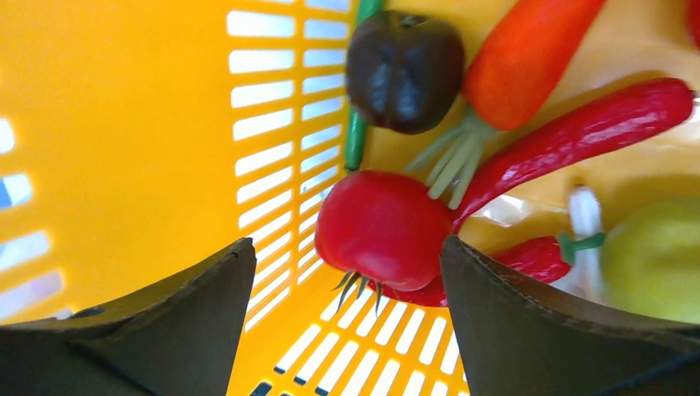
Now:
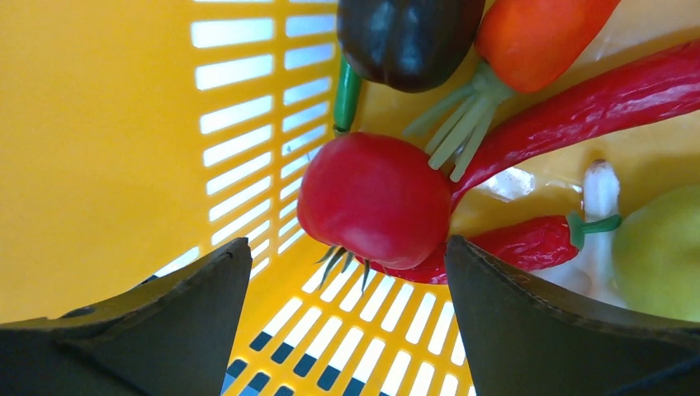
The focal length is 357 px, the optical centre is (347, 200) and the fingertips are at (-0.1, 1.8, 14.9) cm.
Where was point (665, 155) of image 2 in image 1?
[636, 178]
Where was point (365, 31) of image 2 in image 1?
[368, 87]
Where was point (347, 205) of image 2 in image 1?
[359, 233]
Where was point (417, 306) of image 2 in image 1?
[428, 330]
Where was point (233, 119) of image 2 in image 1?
[260, 163]
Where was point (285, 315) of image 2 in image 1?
[305, 341]
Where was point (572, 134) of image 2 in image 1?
[550, 163]
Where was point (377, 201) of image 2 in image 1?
[385, 228]
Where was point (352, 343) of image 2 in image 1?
[368, 365]
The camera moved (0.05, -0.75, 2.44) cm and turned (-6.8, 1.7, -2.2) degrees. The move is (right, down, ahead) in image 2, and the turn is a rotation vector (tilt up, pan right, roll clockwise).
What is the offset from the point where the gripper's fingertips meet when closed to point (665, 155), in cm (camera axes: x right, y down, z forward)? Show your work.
Match in image 1: (636, 178)
Lens distortion: small
With the camera's turn undone = (636, 178) rotated by (6.8, -1.7, 2.2) degrees = (624, 147)
Parallax in x = 624 - 665 = -41 px
Pixels from centre = 624 - 347 = 277 px
Depth = (focal length * move right - pixels from centre * move ahead) / parallax = (357 * 0.05 - 277 * 2.44) / (-41) = (17.85 - 675.88) / (-41) = -658.03 / (-41) = 16.0 cm
Right of the camera: about 14.6 cm
Down from the camera: about -2.1 cm
Offset = (right, down, depth) - fingertips = (14.6, -2.1, 16.0) - (-0.1, 1.8, 14.9) = (14.7, -3.9, 1.1) cm
Between the fingers? no
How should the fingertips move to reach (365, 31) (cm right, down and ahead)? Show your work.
Match in image 1: (368, 87)
Lens distortion: small
With the camera's turn undone = (368, 87) rotated by (6.8, -1.7, 2.2) degrees = (363, 39)
Parallax in y = 39 - 31 = 8 px, too small to triangulate
Depth: about 14.5 cm
Right of the camera = (x - centre x) * depth / focal length = (365 - 347) * 14.5 / 357 = 0.7 cm
Down from the camera = (y - centre y) * depth / focal length = (31 - 200) * 14.5 / 357 = -6.9 cm
Offset = (right, down, depth) - fingertips = (0.7, -6.9, 14.5) - (-0.1, 1.8, 14.9) = (0.8, -8.7, -0.4) cm
Between the fingers? no
